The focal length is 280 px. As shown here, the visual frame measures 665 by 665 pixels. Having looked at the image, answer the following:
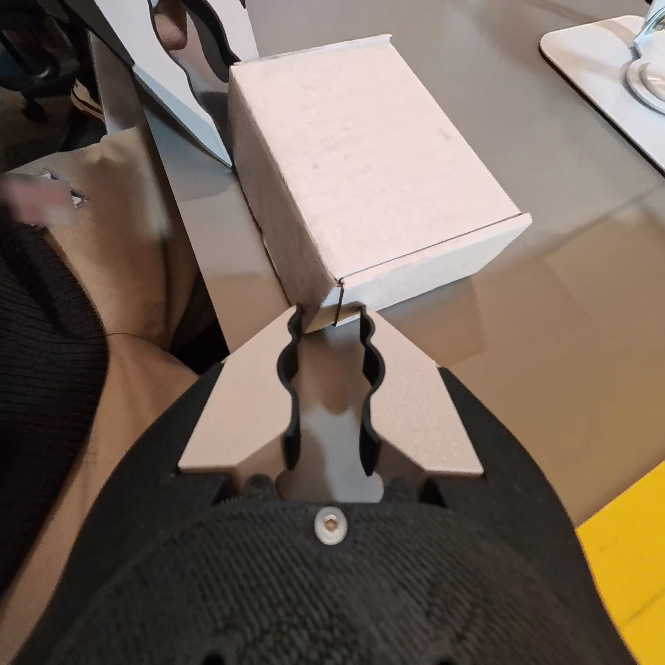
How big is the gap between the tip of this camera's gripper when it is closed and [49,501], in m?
0.222

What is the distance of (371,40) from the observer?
0.175m

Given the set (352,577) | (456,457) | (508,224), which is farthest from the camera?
(508,224)

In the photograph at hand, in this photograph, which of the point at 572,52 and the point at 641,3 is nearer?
the point at 572,52

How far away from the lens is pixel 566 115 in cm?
25.4

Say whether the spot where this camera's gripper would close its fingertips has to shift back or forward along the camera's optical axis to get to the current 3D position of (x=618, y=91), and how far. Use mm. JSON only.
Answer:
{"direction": "forward", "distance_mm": 113}

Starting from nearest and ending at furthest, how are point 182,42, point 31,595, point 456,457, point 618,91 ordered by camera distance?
point 456,457 → point 31,595 → point 182,42 → point 618,91

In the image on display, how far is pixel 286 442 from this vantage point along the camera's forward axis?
71mm

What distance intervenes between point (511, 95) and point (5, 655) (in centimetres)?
55.2

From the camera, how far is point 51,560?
6.91 inches

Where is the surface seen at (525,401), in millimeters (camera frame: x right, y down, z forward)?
(114, 41, 165)

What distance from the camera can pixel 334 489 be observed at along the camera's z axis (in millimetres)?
142

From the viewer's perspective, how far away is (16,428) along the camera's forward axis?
0.173 meters

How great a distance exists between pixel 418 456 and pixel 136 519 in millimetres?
60

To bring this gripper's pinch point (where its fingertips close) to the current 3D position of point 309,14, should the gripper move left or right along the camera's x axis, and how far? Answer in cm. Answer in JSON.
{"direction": "left", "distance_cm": 2.3}

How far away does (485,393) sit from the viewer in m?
0.165

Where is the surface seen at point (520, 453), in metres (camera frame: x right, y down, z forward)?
(0.045, 0.029, 0.066)

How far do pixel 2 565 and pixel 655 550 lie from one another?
0.357 metres

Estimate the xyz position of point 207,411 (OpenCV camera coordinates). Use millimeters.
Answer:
(-34, 22, 76)

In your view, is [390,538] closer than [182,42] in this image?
Yes

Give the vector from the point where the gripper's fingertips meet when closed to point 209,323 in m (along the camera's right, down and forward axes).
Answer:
(-0.152, 0.003, 0.192)

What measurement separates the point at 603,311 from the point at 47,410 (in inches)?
14.91

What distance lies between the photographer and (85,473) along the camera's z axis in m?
0.193

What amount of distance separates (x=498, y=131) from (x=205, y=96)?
246 millimetres

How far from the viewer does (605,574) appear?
0.137 m

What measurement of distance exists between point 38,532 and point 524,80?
530 mm

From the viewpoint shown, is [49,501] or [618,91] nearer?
[49,501]
